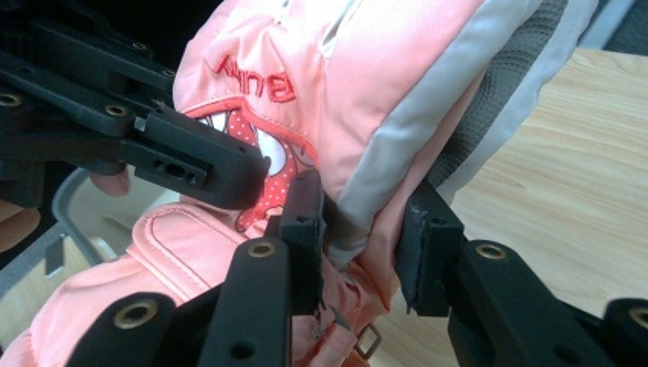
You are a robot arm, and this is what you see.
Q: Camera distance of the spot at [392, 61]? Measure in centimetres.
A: 6.6 centimetres
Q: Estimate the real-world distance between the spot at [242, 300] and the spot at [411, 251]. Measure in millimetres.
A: 43 millimetres
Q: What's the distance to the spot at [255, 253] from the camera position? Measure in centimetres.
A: 6.6 centimetres
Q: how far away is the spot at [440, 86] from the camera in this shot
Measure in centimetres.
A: 6.4 centimetres
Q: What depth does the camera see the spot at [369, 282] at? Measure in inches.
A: 3.8 inches
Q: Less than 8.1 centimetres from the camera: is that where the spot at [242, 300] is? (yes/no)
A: yes
